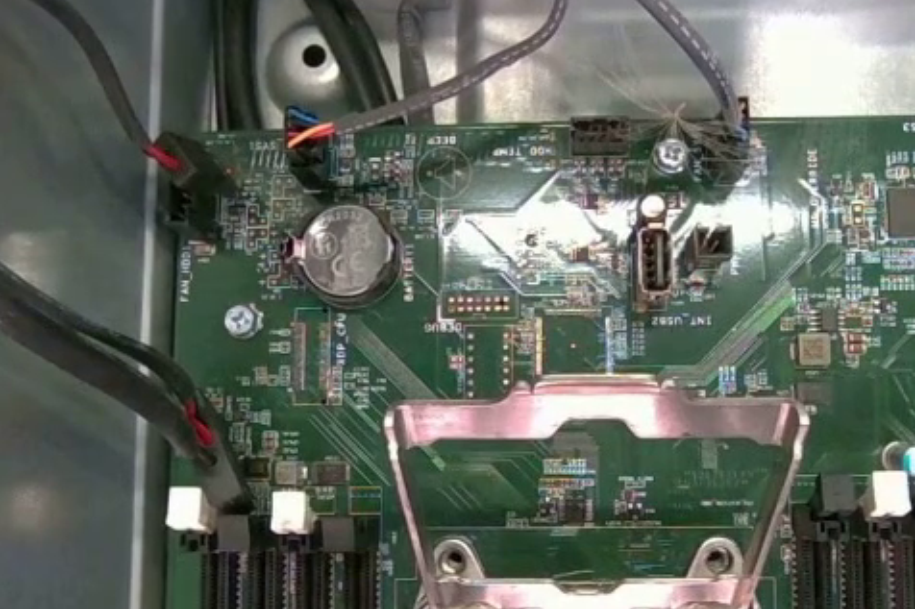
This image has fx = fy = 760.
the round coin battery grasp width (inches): 0.9
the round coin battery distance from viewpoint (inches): 6.4
